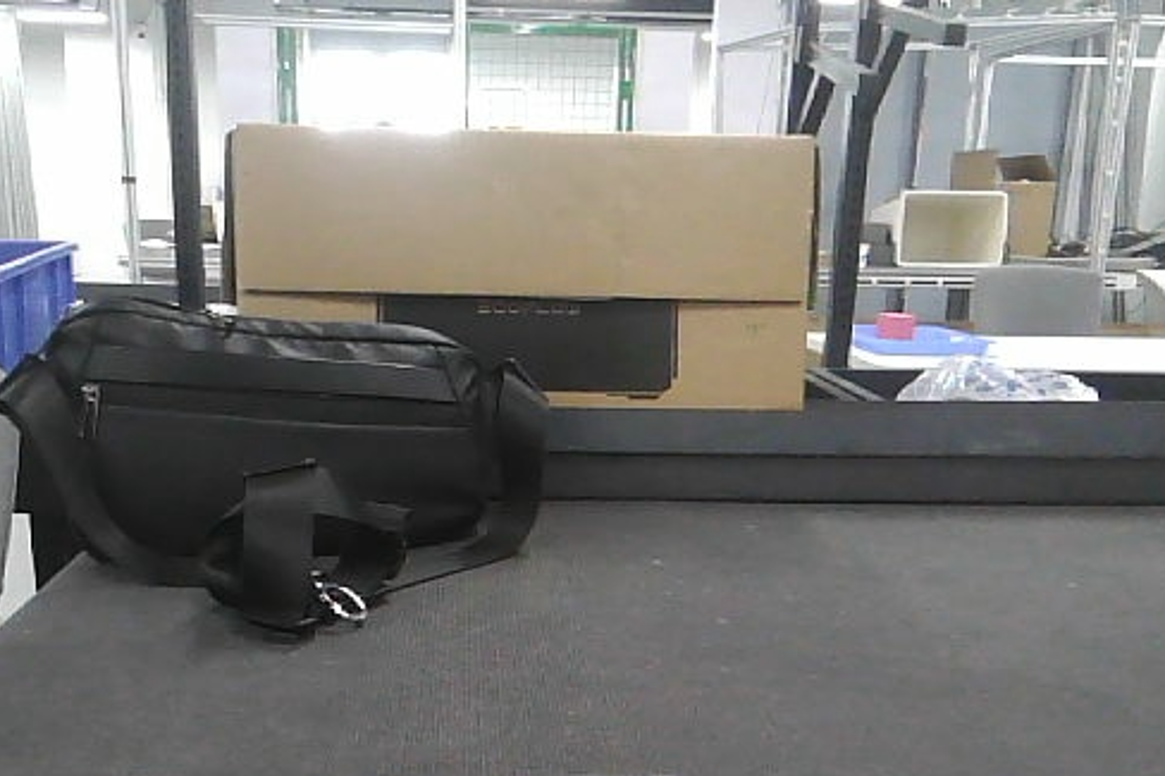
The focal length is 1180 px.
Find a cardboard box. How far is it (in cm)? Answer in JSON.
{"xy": [564, 249], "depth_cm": 90.2}
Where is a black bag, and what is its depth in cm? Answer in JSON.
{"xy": [187, 447], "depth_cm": 75.6}
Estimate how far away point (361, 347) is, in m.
0.792
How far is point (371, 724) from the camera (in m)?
0.541
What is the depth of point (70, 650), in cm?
63.3
